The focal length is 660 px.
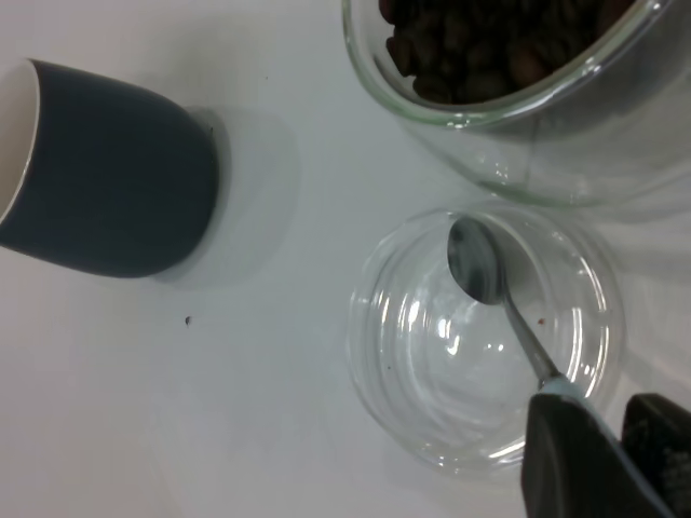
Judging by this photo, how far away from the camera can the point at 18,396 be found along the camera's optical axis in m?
0.440

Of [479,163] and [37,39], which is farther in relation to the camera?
[37,39]

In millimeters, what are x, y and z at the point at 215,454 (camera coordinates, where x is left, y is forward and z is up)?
(55, 294, -85)

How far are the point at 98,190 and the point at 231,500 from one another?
143 mm

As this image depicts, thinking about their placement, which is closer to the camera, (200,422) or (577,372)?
(577,372)

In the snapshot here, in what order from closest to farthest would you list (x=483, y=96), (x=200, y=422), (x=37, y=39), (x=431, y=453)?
(x=483, y=96) → (x=431, y=453) → (x=200, y=422) → (x=37, y=39)

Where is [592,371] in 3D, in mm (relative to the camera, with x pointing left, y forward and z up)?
(-72, 188, -30)

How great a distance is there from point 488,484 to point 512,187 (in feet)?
0.307

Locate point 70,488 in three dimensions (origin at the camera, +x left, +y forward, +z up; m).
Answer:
(0.153, 0.376, -0.127)

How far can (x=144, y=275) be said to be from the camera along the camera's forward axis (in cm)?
33.0

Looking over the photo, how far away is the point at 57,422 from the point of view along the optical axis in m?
0.399

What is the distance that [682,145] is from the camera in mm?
180

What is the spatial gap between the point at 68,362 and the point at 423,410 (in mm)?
262

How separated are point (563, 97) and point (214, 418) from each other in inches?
8.82

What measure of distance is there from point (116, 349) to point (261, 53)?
7.04 inches

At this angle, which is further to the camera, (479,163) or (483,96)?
(479,163)

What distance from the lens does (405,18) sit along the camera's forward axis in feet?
0.543

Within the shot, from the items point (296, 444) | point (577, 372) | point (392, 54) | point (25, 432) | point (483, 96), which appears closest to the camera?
point (483, 96)

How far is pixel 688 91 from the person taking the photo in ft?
0.560

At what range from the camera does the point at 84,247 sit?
29.2 centimetres

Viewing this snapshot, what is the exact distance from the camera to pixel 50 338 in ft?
1.387

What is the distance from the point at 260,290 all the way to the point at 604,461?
20.7cm

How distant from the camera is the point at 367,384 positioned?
242mm
